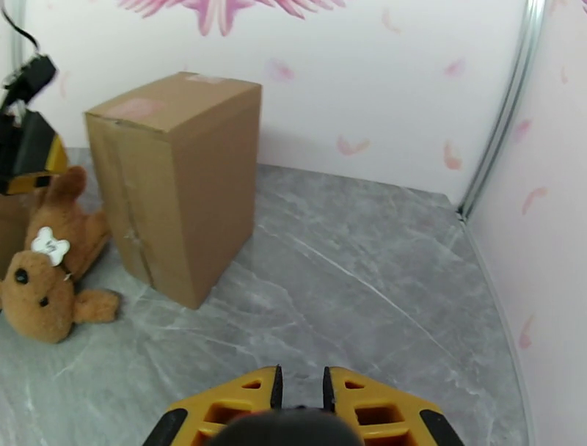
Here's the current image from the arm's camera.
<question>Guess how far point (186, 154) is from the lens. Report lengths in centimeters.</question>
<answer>The camera is 24.5cm from point (186, 154).</answer>
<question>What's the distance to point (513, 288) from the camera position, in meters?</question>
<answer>Around 0.461m.</answer>
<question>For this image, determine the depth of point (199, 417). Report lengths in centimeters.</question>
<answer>That's 5.7cm.</answer>
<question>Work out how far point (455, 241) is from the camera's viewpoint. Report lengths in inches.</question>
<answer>Looks like 21.1in.</answer>
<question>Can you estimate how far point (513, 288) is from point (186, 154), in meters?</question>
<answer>My estimate is 0.566m.</answer>
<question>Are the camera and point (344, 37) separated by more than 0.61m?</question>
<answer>No.</answer>
